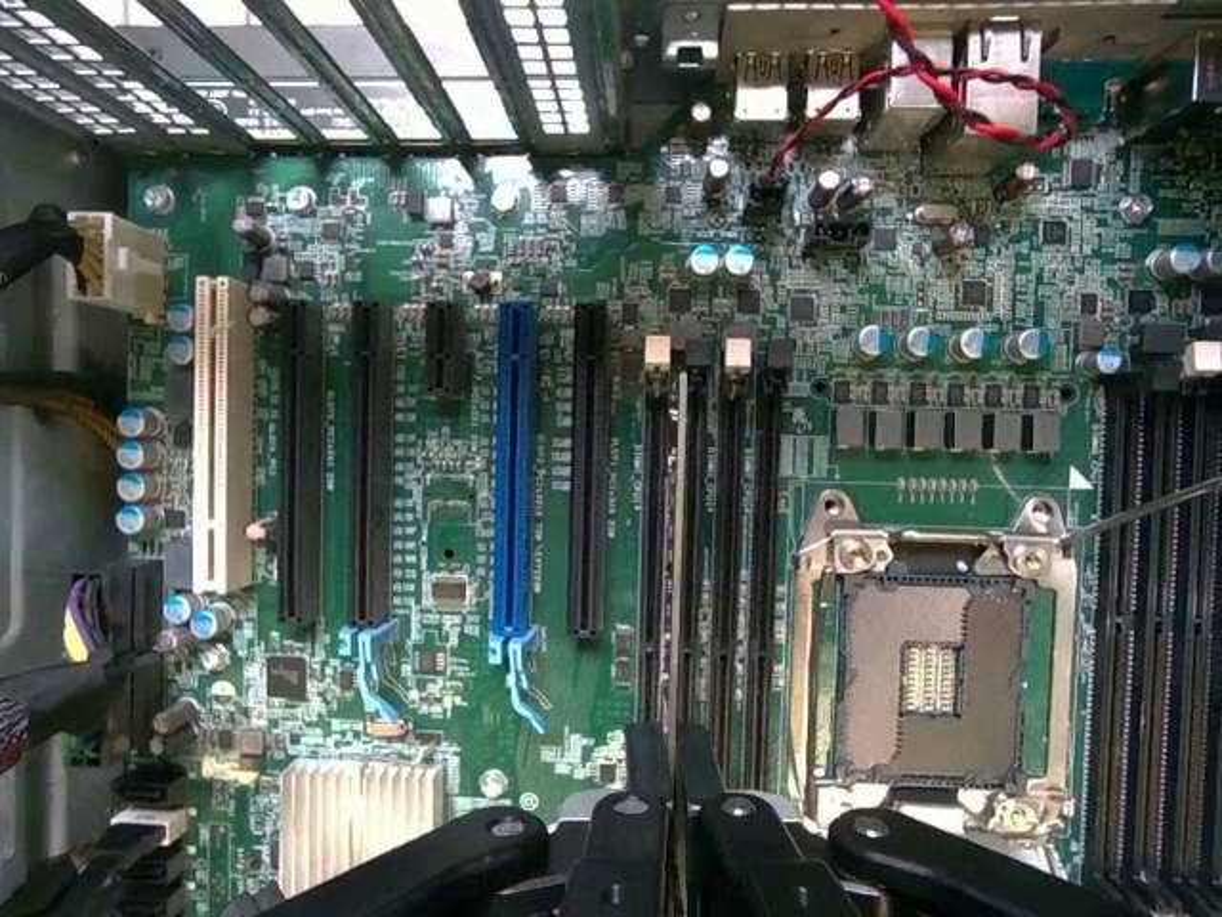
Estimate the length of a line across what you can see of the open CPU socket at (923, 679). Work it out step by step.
Real size ≈ 7.7 cm
Opposite edges: (792, 676), (1074, 684)
Apparent size = √((1074 - 792)² + (684 - 676)²) = 282 px
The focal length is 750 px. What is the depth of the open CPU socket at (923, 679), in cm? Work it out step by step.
Distance from the camera = focal length · real size / apparent size = 750 · 7.7 / 282 = 20.5 cm
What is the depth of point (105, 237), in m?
0.19
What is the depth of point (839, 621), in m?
0.21
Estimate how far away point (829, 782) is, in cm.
20.7
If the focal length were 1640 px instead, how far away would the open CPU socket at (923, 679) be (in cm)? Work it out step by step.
Distance from the camera = focal length · real size / apparent size = 1640 · 7.7 / 282 = 44.8 cm
